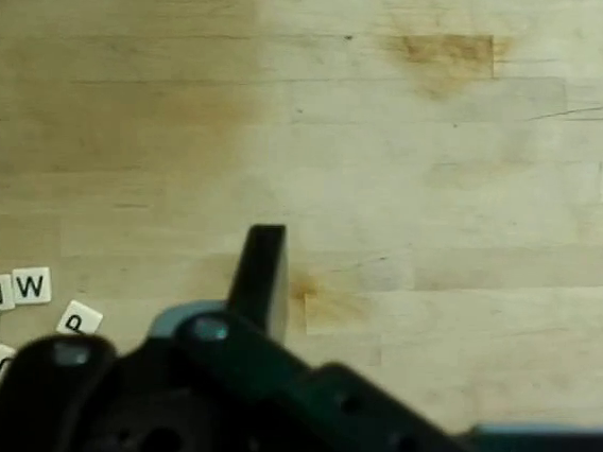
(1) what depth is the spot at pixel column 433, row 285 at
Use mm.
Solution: 430 millimeters
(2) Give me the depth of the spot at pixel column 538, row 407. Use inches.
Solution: 17.3 inches
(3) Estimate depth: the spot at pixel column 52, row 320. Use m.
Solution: 0.431 meters
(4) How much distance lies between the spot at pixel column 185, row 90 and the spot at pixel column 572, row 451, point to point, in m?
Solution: 0.349 meters
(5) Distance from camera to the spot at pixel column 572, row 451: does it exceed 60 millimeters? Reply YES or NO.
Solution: YES
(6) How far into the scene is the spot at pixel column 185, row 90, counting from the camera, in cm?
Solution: 41.4 centimeters
